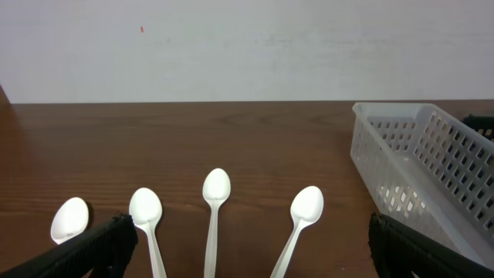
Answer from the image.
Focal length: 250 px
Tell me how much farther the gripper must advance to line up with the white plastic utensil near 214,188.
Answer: Approx. 20.4 cm.
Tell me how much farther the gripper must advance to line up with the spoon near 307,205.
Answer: Approx. 17.7 cm.
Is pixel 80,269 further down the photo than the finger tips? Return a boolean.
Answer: True.
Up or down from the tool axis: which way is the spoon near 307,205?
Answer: Down.
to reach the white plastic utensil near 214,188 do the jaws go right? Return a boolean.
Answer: False
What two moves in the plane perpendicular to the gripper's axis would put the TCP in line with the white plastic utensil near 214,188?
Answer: 4.6 cm left; 13.6 cm down.
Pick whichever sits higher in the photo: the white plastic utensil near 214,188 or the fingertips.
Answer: The white plastic utensil near 214,188.
